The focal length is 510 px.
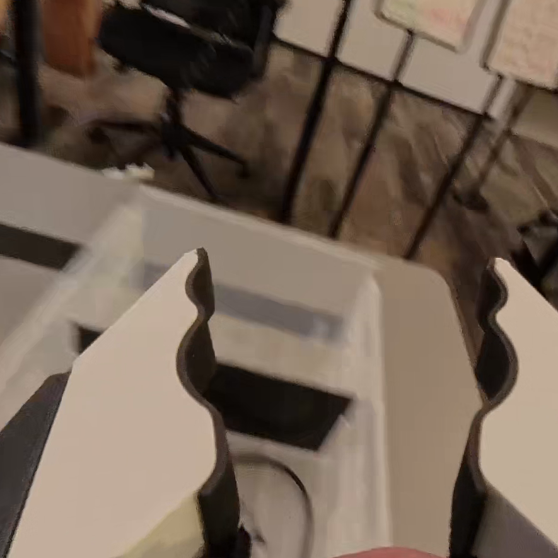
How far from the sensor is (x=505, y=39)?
1347 millimetres

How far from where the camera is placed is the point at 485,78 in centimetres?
435.2

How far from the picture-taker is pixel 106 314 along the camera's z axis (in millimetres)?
414

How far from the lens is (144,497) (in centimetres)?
7.0

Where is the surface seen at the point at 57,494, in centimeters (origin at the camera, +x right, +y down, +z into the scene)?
(-2.9, 3.0, 7.2)

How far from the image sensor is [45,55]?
2746mm

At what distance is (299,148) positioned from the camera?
2.100m

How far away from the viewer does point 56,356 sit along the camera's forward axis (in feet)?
1.090

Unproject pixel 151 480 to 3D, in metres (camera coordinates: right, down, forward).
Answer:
(-0.017, 0.028, 0.072)

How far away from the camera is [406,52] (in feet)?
4.582

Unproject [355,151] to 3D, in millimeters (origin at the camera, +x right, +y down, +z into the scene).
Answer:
(495, -768, 3116)

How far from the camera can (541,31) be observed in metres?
1.348
